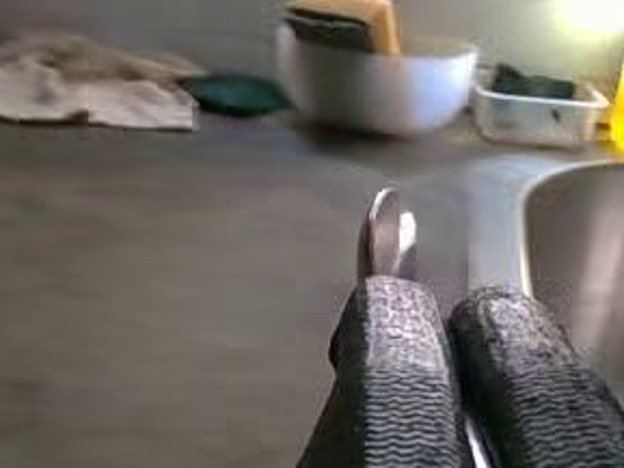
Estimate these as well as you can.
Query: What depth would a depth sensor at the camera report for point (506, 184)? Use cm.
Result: 50.5
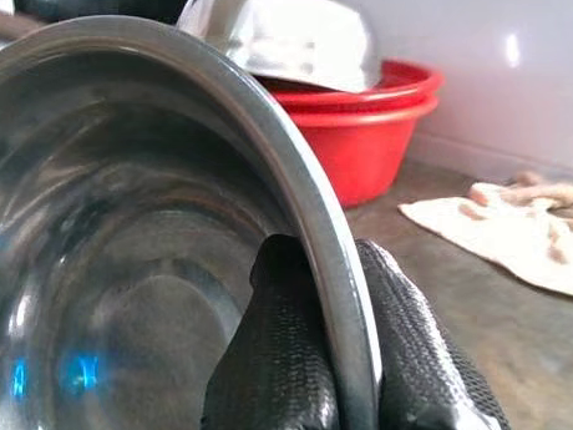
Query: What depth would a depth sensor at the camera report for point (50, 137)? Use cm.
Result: 12.7
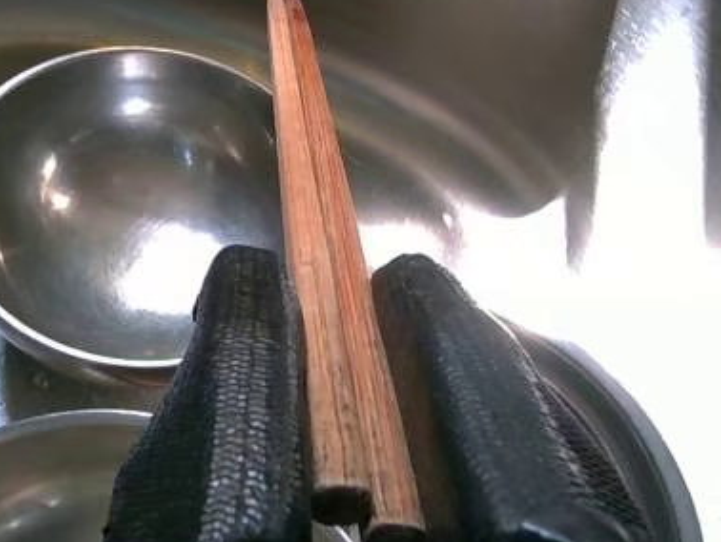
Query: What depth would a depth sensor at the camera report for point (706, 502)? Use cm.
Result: 26.8
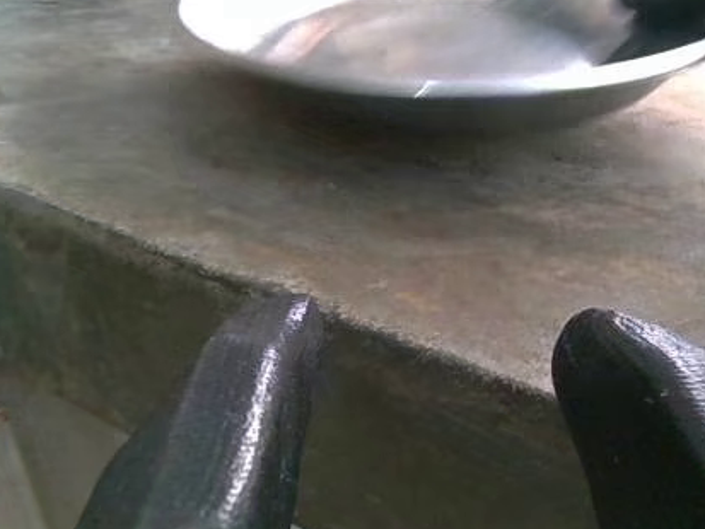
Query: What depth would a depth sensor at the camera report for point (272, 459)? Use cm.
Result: 6.7
